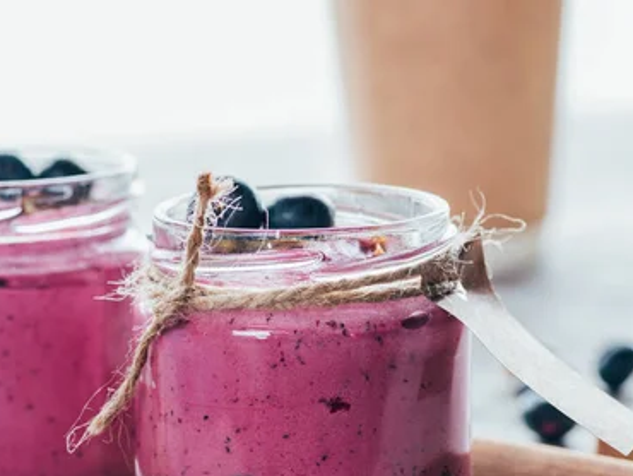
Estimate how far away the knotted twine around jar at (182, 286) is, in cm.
49.0
